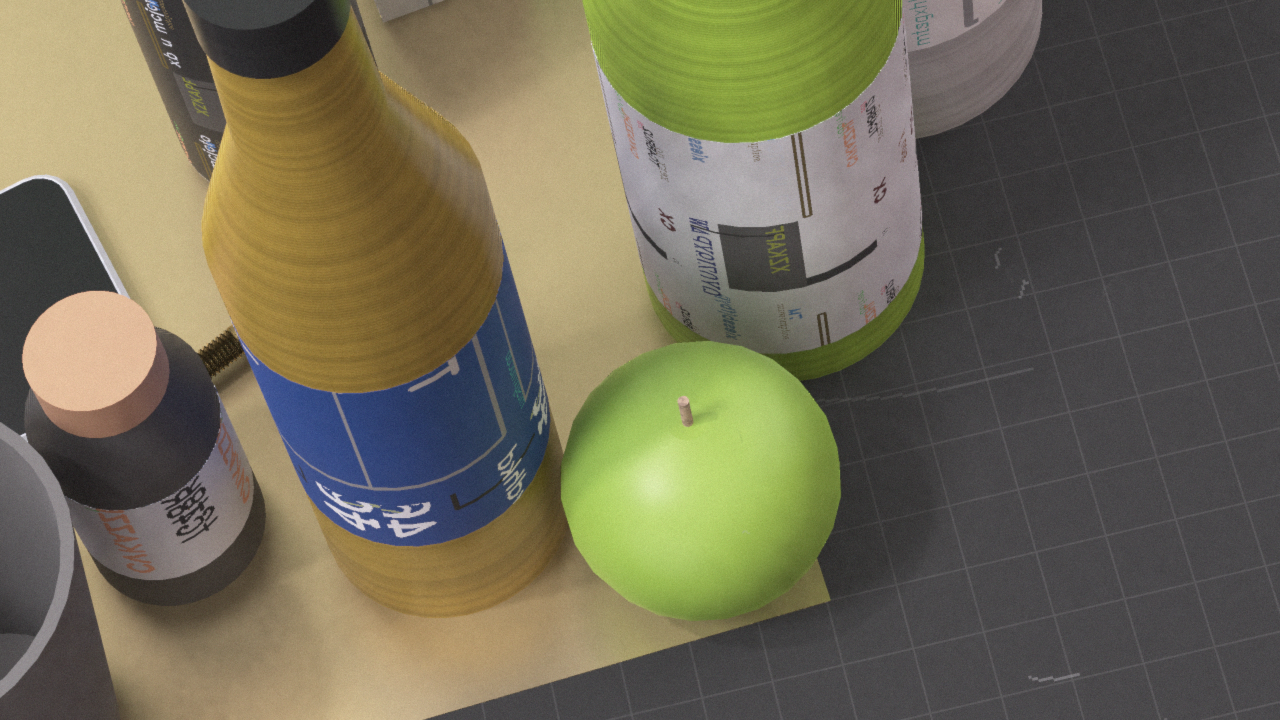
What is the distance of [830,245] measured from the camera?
856mm

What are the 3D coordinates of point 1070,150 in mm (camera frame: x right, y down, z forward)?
(106, -52, 929)

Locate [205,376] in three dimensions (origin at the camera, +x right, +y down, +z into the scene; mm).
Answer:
(-98, 4, 854)

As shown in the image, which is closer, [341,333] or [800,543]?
[341,333]

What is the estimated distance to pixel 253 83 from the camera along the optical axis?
2.332 feet

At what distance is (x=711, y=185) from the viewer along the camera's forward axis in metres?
0.828

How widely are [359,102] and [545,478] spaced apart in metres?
0.161

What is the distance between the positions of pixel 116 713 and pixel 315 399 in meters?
0.123

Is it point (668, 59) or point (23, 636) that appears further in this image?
point (23, 636)

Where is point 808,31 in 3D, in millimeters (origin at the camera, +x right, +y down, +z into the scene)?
(35, -69, 789)

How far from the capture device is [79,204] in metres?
0.945

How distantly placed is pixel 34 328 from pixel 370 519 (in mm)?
85

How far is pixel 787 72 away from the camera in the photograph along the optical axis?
2.598ft

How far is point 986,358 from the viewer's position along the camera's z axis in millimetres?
905

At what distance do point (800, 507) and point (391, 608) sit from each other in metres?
0.109

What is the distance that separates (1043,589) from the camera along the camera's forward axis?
875mm

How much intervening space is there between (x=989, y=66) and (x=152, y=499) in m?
0.232

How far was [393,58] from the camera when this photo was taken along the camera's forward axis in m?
0.964

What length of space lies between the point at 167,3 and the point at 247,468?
0.363 feet

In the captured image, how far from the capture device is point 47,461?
84.6cm
